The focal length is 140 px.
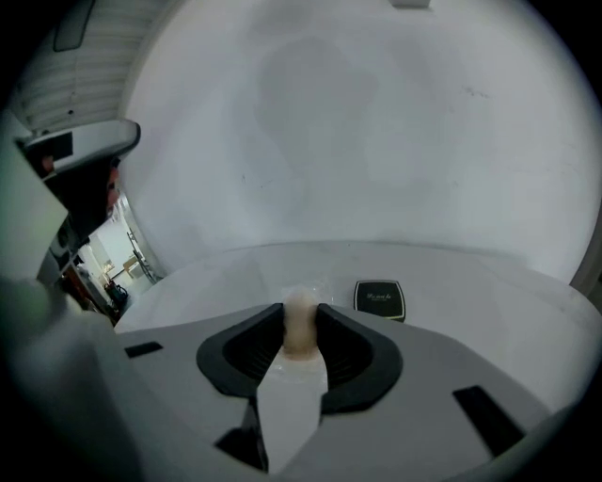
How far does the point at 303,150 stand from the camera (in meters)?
0.28

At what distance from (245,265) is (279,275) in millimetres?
125

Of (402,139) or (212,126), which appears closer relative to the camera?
(402,139)

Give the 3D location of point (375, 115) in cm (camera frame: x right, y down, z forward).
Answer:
(13.3, -22.1, 19.7)

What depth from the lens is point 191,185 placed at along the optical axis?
1.592 feet

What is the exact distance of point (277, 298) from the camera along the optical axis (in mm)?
246

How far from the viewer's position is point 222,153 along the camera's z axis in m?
0.36

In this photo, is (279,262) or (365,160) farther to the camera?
(279,262)

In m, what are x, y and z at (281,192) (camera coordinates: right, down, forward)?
(-0.054, -0.112, 0.352)

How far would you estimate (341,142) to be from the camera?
0.25 meters

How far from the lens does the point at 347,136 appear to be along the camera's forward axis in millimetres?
237

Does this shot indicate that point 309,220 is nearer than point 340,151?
No

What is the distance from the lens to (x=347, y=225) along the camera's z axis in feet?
1.07

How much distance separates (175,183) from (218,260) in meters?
0.49

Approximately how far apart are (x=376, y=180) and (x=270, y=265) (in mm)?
304

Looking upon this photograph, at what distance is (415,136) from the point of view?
0.613 feet

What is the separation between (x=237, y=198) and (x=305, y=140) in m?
0.27
